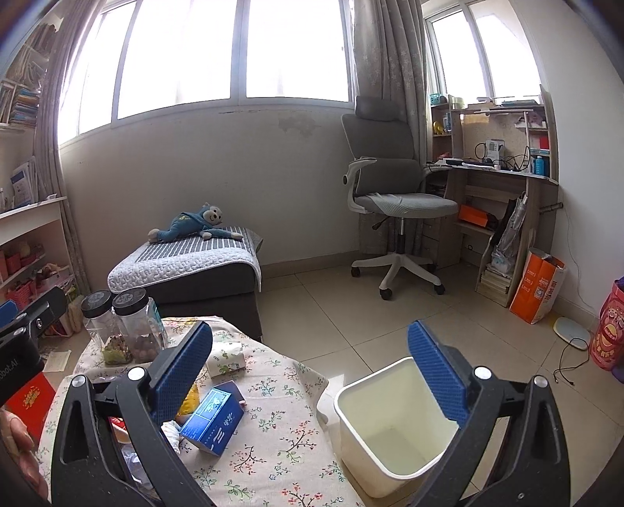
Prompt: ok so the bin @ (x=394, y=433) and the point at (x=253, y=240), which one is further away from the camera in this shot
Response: The point at (x=253, y=240)

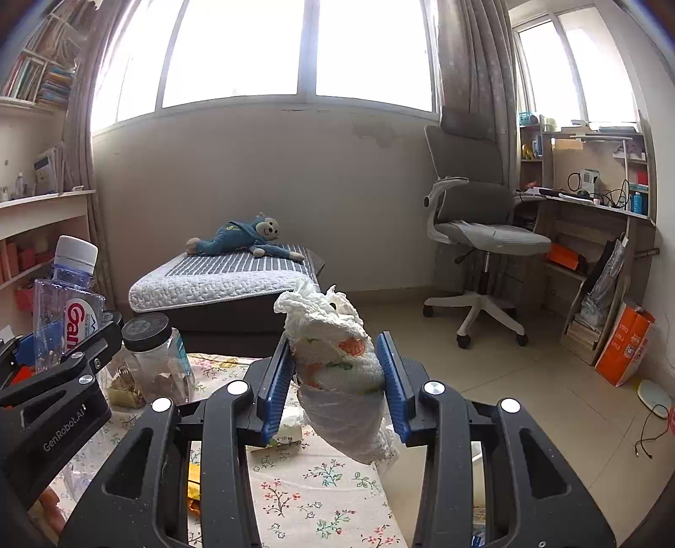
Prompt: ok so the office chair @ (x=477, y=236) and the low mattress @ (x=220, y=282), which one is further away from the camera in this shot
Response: The office chair

